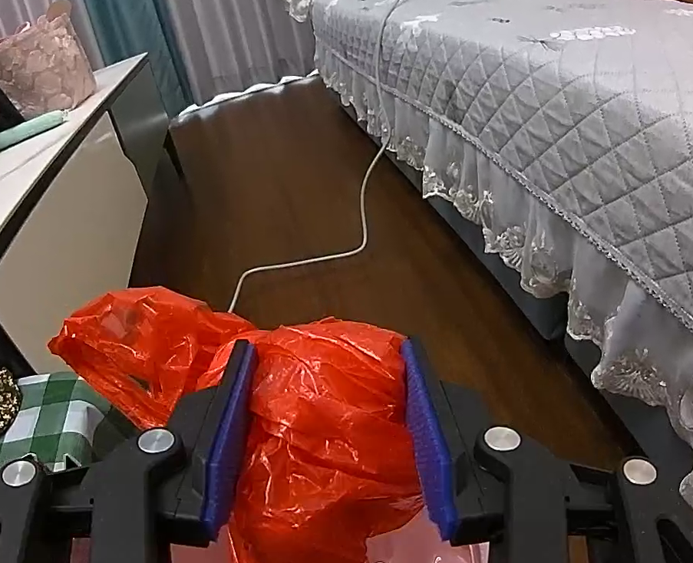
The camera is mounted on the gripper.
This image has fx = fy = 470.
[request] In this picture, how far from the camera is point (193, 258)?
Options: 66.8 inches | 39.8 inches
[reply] 39.8 inches
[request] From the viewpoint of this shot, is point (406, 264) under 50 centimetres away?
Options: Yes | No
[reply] No
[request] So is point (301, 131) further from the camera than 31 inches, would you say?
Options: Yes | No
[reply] Yes
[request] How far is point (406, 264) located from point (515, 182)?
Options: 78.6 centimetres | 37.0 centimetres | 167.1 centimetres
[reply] 37.0 centimetres
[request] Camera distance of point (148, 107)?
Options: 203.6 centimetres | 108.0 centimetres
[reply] 108.0 centimetres
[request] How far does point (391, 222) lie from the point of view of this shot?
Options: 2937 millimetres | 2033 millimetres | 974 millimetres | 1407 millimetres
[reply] 974 millimetres
